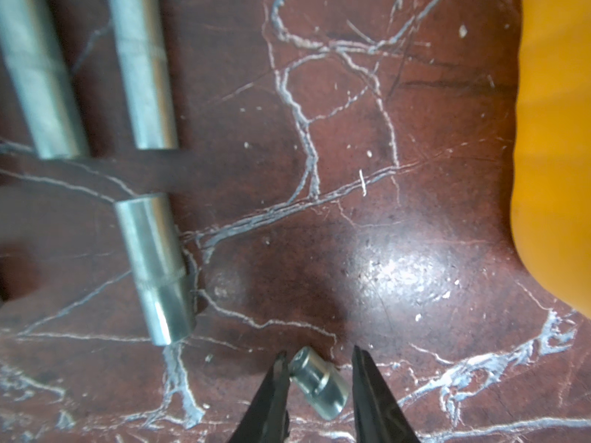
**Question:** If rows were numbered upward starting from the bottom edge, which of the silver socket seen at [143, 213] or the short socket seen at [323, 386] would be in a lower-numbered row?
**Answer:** the short socket

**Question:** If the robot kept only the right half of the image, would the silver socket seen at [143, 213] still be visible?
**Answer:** no

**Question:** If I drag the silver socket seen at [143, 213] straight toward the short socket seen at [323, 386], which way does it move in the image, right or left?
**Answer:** right

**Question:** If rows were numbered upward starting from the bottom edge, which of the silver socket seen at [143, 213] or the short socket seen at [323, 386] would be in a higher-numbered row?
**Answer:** the silver socket

